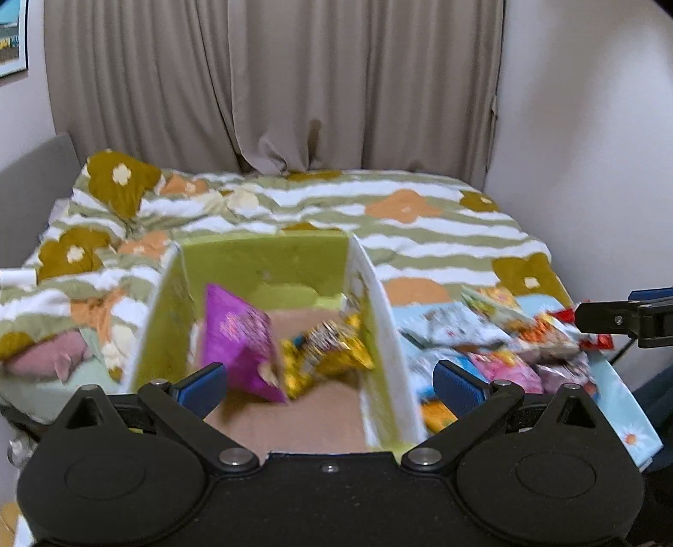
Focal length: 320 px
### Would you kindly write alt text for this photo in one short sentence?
A gripper faces an open box and a pile of colourful packets, with a bed behind them.

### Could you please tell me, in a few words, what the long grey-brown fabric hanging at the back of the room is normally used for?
Covering a window

### Does the green cardboard box located at 373,290 lie farther from the camera than the spot at pixel 131,96? Answer yes or no.
no

### How much distance separates the camera from the yellow snack bag located at 328,354?
around 36.1cm

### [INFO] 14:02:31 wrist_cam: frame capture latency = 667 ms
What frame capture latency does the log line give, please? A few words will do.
667 ms

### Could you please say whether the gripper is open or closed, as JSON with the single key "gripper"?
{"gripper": "open"}

### the depth at the purple snack bag located at 238,337?
around 33.2cm

